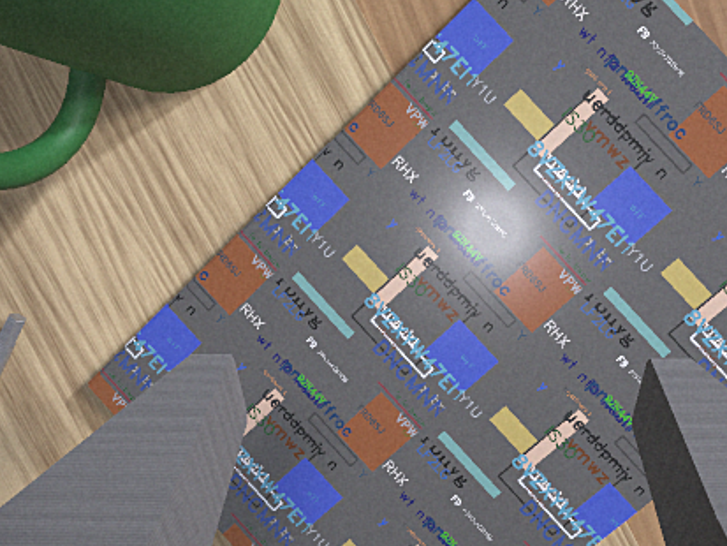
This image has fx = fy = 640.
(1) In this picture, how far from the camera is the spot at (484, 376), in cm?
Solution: 19.4 centimeters
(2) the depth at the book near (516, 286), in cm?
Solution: 18.9 centimeters
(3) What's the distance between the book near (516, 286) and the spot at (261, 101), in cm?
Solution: 10.0 centimeters
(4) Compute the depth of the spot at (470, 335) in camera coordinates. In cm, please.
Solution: 19.4 centimeters
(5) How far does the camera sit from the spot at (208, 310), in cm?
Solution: 21.0 centimeters
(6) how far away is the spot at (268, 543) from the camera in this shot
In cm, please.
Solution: 21.5 centimeters
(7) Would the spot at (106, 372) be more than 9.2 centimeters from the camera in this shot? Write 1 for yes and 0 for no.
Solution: 1
